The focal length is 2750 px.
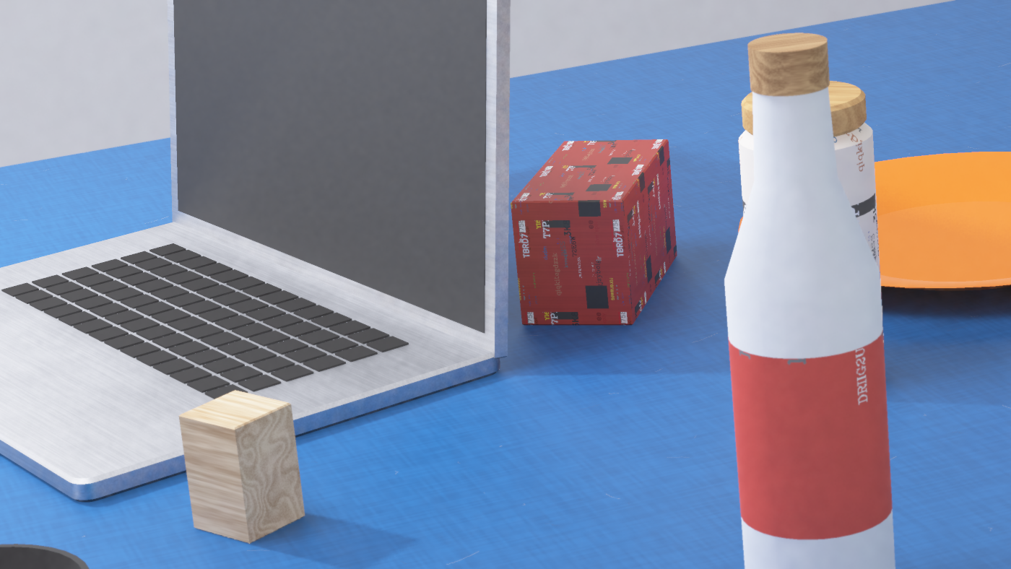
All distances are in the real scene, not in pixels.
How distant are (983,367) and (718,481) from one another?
180 mm

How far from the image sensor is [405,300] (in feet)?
4.791

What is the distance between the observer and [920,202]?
1.597 metres

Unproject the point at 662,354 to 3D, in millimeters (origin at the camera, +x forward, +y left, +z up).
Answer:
(1405, -80, -36)

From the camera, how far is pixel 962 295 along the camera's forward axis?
57.06 inches

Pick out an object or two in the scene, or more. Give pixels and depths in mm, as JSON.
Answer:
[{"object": "laptop", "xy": [279, 240], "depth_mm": 1567}, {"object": "bottle", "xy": [806, 336], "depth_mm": 1043}]

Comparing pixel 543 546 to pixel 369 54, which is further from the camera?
pixel 369 54

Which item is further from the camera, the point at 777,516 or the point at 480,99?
the point at 480,99

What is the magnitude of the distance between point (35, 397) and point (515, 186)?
0.428 m

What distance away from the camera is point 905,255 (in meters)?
1.510

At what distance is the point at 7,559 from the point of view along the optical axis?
1.158 metres

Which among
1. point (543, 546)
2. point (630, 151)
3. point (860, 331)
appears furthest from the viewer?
point (630, 151)

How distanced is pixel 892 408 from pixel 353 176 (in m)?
0.344

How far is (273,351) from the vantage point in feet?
4.690

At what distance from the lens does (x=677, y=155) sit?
5.774 ft

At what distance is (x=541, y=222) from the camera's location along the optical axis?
1447 mm

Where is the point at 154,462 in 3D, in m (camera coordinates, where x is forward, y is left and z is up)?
(1.297, 0.166, -0.084)

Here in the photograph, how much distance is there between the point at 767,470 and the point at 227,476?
269 mm
